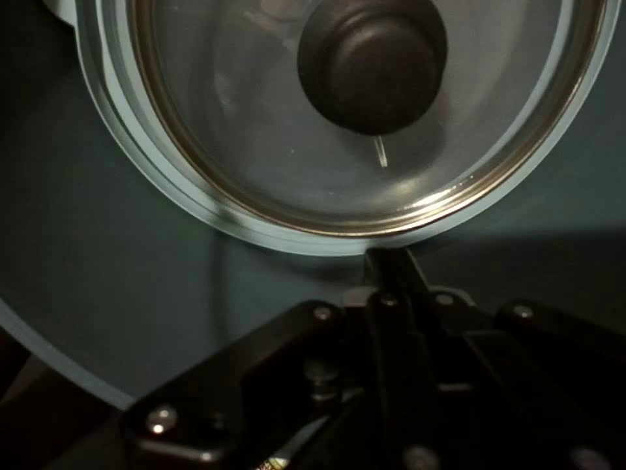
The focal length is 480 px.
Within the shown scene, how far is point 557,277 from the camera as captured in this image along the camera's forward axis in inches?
9.00

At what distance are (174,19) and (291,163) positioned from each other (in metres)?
0.080

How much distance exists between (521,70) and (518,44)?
0.037 feet

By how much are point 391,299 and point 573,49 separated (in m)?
0.151

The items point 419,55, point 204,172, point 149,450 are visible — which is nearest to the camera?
point 149,450

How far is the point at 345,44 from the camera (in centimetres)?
16.2

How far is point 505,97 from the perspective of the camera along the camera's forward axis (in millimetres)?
221

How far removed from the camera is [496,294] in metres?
0.234

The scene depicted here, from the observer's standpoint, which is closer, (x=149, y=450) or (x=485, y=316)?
(x=149, y=450)

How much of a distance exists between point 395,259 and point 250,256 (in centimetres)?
10.2

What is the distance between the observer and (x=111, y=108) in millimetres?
202

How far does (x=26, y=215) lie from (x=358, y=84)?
0.430 feet

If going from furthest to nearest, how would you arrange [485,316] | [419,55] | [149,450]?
[419,55] → [485,316] → [149,450]

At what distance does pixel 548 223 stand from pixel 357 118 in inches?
4.81

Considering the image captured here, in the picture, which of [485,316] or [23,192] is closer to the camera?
[485,316]

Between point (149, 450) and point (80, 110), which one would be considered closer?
point (149, 450)

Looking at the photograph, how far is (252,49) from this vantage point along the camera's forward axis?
0.673ft

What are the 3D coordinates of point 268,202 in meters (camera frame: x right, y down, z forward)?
(-0.022, -0.016, 0.233)

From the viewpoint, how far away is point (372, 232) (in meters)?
0.238

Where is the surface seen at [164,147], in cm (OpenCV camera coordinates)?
(-6.6, -3.9, 21.2)

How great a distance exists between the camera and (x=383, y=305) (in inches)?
4.95

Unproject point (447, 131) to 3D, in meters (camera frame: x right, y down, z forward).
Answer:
(0.064, -0.049, 0.229)

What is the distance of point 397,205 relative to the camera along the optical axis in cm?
24.3
